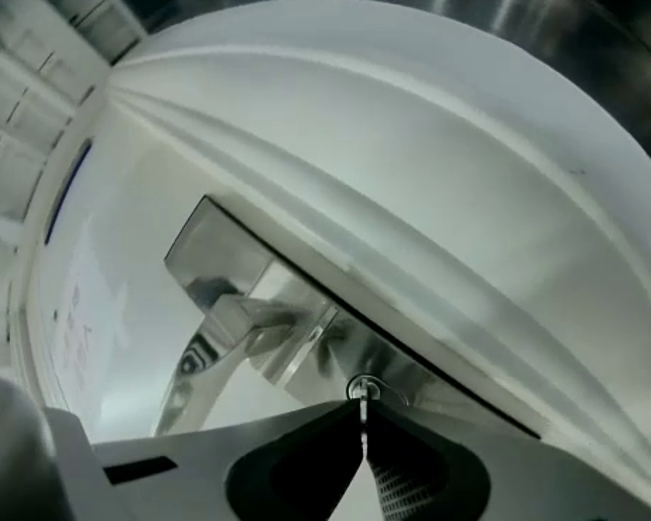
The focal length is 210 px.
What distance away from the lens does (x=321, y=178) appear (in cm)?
11.9

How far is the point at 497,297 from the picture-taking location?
0.080 meters

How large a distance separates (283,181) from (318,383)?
0.124 metres

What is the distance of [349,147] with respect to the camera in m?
0.112

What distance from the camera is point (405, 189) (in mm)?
99

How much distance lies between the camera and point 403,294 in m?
0.098

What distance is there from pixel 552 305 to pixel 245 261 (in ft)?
0.611

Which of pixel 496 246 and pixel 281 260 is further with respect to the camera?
pixel 281 260

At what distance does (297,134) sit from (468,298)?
133 millimetres

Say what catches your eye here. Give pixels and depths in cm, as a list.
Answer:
- round lock cylinder (365,390): 10.7 cm
- metal plate (333,353): 11.9 cm

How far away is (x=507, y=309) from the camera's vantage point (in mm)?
78

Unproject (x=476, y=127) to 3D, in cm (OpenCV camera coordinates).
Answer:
(7.1, -7.0, 8.4)

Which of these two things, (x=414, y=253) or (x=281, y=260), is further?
(x=281, y=260)

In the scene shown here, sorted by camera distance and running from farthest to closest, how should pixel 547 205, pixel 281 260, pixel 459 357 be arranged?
pixel 281 260 → pixel 459 357 → pixel 547 205

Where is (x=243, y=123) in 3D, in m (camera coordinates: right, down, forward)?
(-0.061, -0.099, 0.144)

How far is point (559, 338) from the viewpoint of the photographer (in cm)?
6.3

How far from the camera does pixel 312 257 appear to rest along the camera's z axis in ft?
0.459
